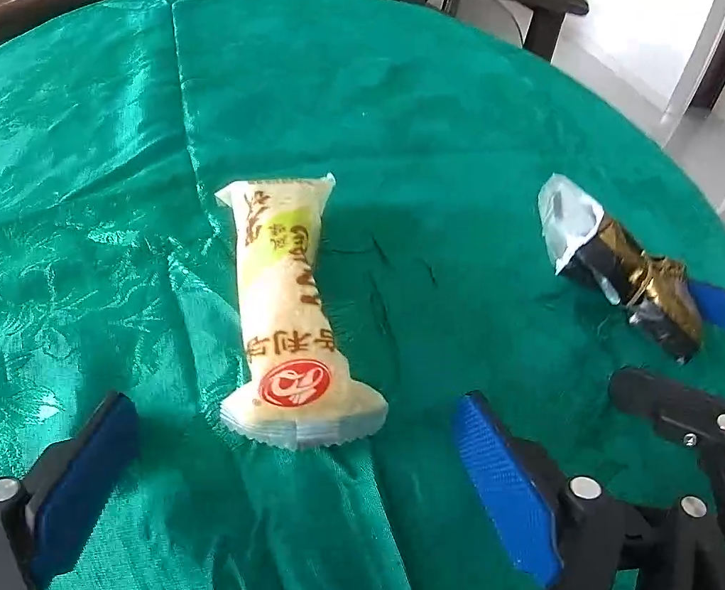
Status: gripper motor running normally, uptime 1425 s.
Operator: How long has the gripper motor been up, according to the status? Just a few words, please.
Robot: 1425 s
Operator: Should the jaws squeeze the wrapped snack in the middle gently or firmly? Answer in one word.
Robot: Gently
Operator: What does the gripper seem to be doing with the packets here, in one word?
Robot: Grasping
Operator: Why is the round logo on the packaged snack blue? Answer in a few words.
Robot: It's actually red, not blue.
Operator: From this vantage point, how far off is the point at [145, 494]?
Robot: 9.4 cm.
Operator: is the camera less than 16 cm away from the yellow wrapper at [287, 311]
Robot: Yes.
